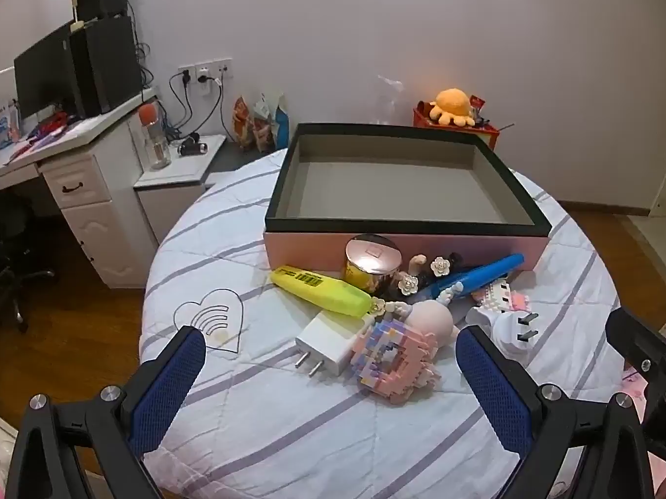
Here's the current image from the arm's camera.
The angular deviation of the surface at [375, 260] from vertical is 83°.
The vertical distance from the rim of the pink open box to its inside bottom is 52 millimetres.
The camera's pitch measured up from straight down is 47°.
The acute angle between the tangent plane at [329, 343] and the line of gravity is 88°.
